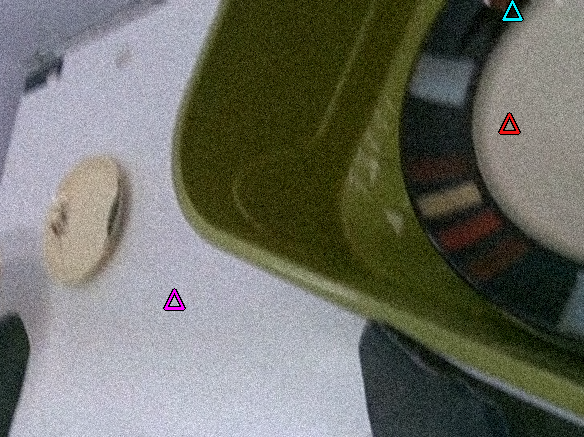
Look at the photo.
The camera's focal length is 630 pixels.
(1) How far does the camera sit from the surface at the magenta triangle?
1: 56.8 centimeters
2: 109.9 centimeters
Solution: 1
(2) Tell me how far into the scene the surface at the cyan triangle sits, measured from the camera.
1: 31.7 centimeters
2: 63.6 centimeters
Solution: 1
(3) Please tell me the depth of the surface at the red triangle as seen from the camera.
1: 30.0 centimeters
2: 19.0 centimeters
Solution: 1
